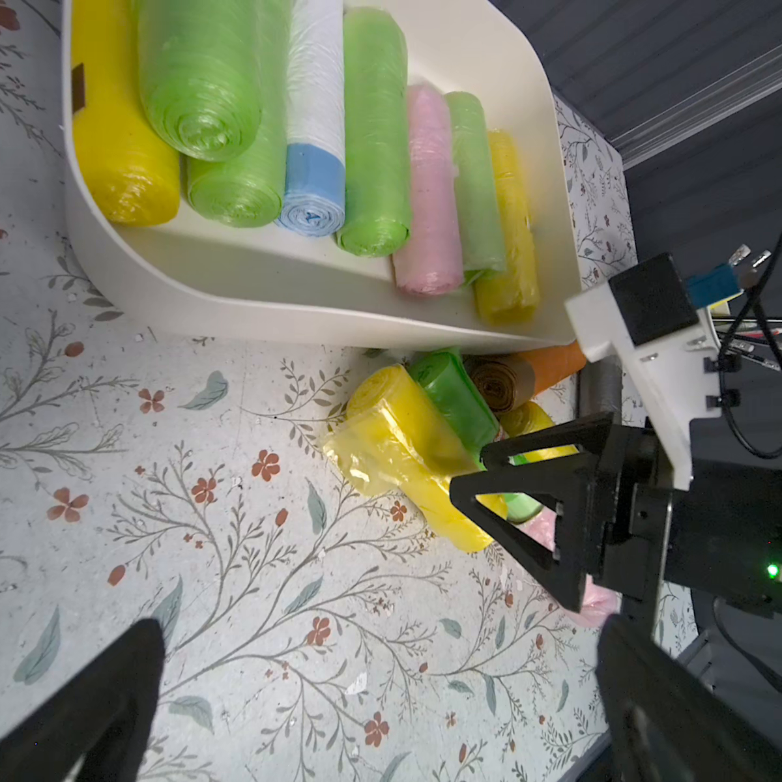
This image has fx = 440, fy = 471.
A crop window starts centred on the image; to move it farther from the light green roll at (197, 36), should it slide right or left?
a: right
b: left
a
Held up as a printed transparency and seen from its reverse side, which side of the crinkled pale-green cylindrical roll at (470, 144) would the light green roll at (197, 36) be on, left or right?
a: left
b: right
b
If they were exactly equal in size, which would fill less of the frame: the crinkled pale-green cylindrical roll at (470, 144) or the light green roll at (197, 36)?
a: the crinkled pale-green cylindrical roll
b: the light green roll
a
